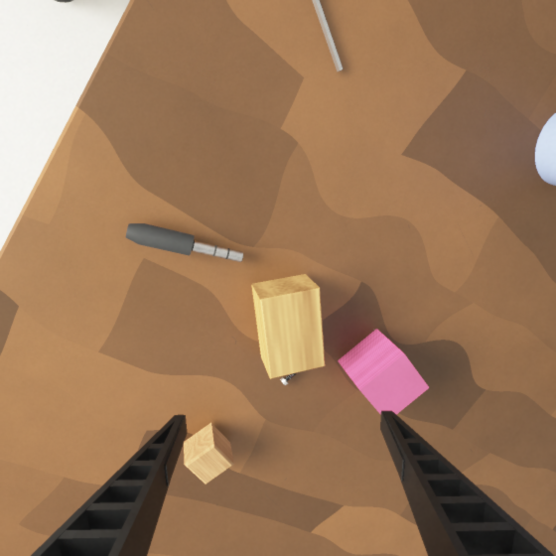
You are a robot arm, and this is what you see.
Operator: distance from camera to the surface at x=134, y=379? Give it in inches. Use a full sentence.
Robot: The range from the camera to the surface at x=134, y=379 is 9.4 inches.
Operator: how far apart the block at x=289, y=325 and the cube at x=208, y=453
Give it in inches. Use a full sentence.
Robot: The direct distance between the block at x=289, y=325 and the cube at x=208, y=453 works out to 3.9 inches.
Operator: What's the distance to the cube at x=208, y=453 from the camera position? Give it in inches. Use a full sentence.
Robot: Along the camera's viewing axis, the cube at x=208, y=453 is 9.6 inches out.
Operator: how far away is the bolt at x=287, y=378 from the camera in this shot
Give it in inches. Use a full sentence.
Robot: The camera sees the bolt at x=287, y=378 at a depth of 10.4 inches.
